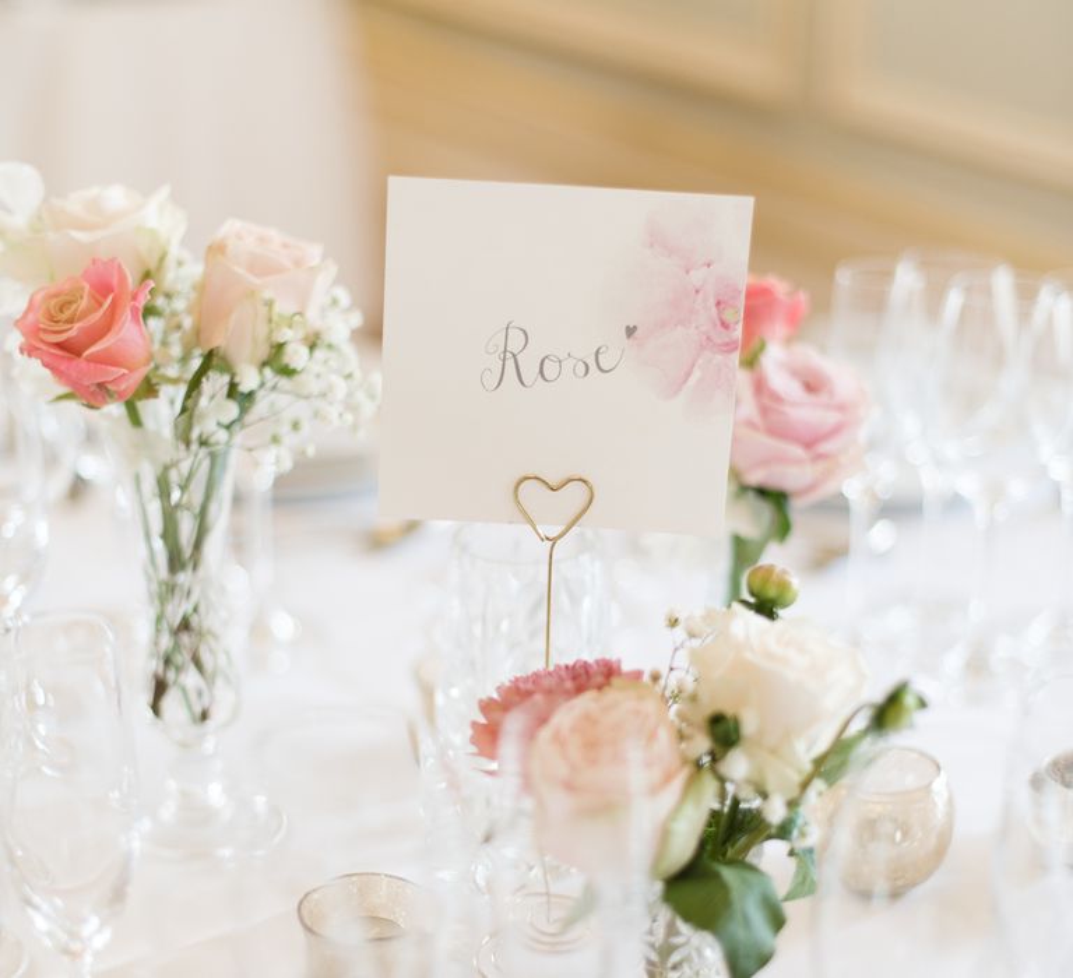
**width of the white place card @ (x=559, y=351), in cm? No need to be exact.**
13 cm

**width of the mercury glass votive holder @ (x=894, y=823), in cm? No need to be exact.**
6 cm

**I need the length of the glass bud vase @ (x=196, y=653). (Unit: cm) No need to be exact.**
17 cm

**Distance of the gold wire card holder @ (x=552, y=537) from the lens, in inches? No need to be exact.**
35 in

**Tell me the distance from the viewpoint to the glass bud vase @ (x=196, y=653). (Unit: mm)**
976 mm

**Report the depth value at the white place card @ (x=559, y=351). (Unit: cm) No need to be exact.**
86 cm

